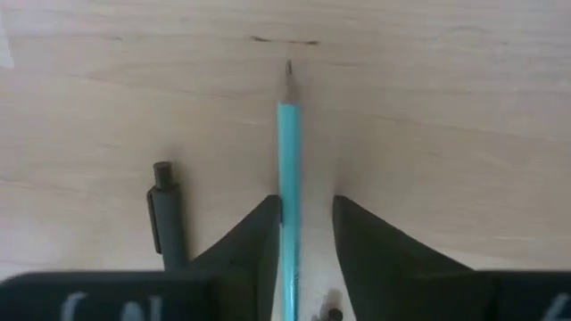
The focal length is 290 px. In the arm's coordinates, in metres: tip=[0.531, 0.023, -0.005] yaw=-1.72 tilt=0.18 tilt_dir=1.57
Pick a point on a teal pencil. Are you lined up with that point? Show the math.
Teal pencil: at (287, 152)
Where the gripper would land: (312, 209)
Gap right in the image ~ -0.010 m
Gap up in the image ~ 0.024 m
Image right, in the arm's axes = (cos(yaw), sin(yaw)) = (cos(-1.72), sin(-1.72)) = (-0.149, -0.989)
Image up, in the arm's axes = (-sin(yaw), cos(yaw)) = (0.989, -0.149)
Move = gap right * image right + gap up * image up = -0.010 * (-0.149, -0.989) + 0.024 * (0.989, -0.149) = (0.025, 0.006) m
Goal = tip + move = (0.531, 0.023) + (0.025, 0.006) = (0.556, 0.029) m
Distance to move = sqrt(0.025**2 + 0.006**2) = 0.026 m
Lined up (within 0.02 m)? 0.026 >= 0.02, so no
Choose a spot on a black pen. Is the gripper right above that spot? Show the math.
Black pen: at (165, 218)
Where the gripper would land: (312, 209)
Gap right in the image ~ -0.056 m
Gap up in the image ~ -0.004 m
Image right, in the arm's axes = (cos(yaw), sin(yaw)) = (cos(-1.72), sin(-1.72)) = (-0.149, -0.989)
Image up, in the arm's axes = (-sin(yaw), cos(yaw)) = (0.989, -0.149)
Move = gap right * image right + gap up * image up = -0.056 * (-0.149, -0.989) + (-0.004) * (0.989, -0.149) = (0.004, 0.056) m
Goal = tip + move = (0.531, 0.023) + (0.004, 0.056) = (0.535, 0.079) m
Distance to move = sqrt(0.004**2 + 0.056**2) = 0.056 m
Lined up (within 0.02 m)? 0.056 >= 0.02, so no
